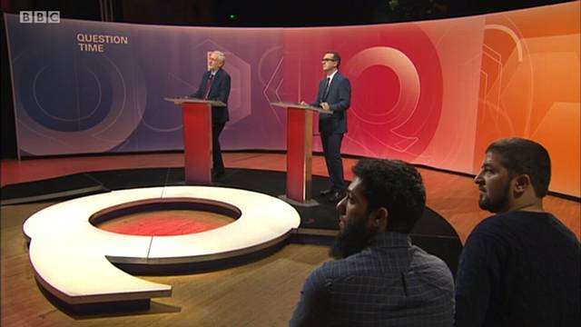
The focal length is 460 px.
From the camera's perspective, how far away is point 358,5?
27.5 ft

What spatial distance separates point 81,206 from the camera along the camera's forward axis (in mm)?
4219

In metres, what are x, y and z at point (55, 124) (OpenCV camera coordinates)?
(-3.67, -0.60, 7.16)

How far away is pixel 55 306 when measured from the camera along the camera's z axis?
2.65 meters

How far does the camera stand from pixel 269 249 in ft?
11.5

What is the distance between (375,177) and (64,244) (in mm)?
2843

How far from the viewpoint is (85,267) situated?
284 cm

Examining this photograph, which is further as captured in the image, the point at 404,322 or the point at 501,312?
the point at 501,312

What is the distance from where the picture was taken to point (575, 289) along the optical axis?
126 cm

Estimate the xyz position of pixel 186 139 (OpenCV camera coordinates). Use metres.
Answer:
(-1.22, -0.28, 5.37)

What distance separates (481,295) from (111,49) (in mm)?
7365

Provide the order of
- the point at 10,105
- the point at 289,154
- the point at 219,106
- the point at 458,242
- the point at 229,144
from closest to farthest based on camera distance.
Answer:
the point at 458,242, the point at 289,154, the point at 219,106, the point at 10,105, the point at 229,144

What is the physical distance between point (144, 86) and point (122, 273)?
217 inches

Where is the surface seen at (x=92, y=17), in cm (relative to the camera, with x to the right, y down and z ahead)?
(-331, -243, 762)

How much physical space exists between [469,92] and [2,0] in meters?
6.85

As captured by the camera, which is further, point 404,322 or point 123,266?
point 123,266

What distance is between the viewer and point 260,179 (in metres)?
5.86

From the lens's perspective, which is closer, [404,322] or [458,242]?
[404,322]

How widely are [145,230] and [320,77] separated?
4.60 m

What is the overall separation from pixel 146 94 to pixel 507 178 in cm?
719

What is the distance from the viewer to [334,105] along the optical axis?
4.62 metres

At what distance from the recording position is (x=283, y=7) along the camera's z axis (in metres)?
8.72

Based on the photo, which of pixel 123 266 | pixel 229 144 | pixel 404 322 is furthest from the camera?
pixel 229 144
